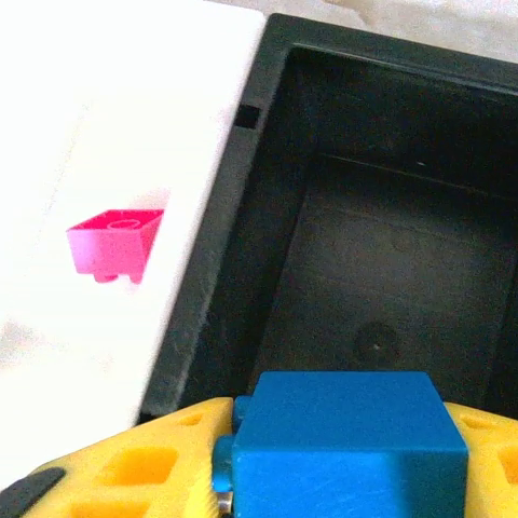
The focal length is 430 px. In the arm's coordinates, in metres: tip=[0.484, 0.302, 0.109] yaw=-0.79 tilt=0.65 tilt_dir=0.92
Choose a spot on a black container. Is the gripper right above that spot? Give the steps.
Black container: at (409, 247)
Spot straight below the gripper: (326, 423)
Gap right in the picture ≈ 0.029 m
Gap up in the picture ≈ 0.059 m
Picture right, in the arm's axes = (cos(yaw), sin(yaw)) = (cos(-0.79), sin(-0.79)) = (0.704, -0.710)
Picture up, in the arm's axes = (-sin(yaw), cos(yaw)) = (0.710, 0.704)
Move = gap right × picture right + gap up × picture up = 0.029 × (0.704, -0.710) + 0.059 × (0.710, 0.704) = (0.062, 0.021) m
New position = tip + move = (0.484, 0.302) + (0.062, 0.021) = (0.546, 0.323) m
Length of the move = √(0.062² + 0.021²) = 0.065 m
Lined up (within 0.02 m)? 0.065 ≥ 0.02, so no
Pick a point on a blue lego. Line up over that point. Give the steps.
Blue lego: at (345, 444)
Spot straight below the gripper: (326, 423)
Gap right in the picture ≈ 0.006 m
Gap up in the picture ≈ 0.001 m
Picture right, in the arm's axes = (cos(yaw), sin(yaw)) = (cos(-0.79), sin(-0.79)) = (0.704, -0.710)
Picture up, in the arm's axes = (-sin(yaw), cos(yaw)) = (0.710, 0.704)
Move = gap right × picture right + gap up × picture up = 0.006 × (0.704, -0.710) + 0.001 × (0.710, 0.704) = (0.005, -0.004) m
New position = tip + move = (0.484, 0.302) + (0.005, -0.004) = (0.489, 0.298) m
Length of the move = √(0.005² + (-0.004)²) = 0.006 m
Lined up already (within 0.02 m)? 0.006 < 0.02, so yes
